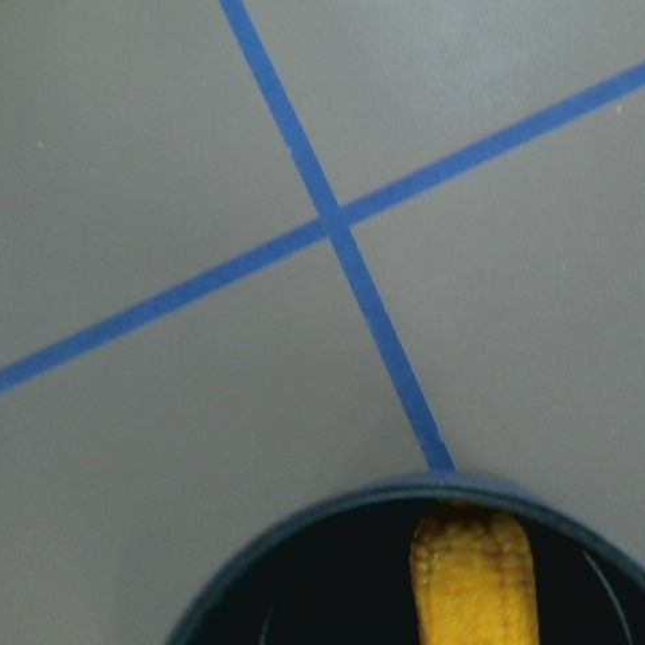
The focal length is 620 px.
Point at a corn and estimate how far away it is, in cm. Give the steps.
Position in the image: (472, 558)
Edges: (411, 574), (534, 574)
Apparent span = 534 - 411 = 123 px
True span ≈ 4.6 cm
Depth = focal length × true span / apparent span = 620 × 4.6 / 123 = 23.2 cm
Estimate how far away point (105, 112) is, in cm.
32.3
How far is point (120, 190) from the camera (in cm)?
31.6
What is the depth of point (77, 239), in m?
0.315
